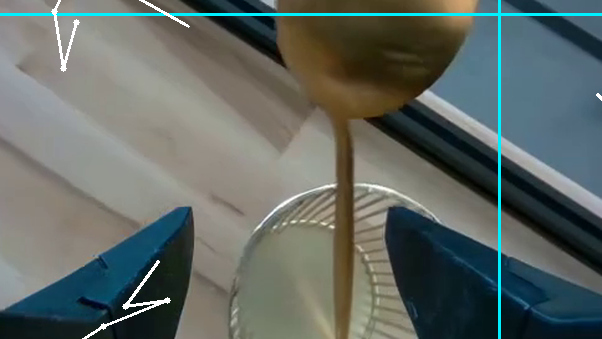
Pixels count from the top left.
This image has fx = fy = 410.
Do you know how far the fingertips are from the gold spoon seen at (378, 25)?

5.5 cm.

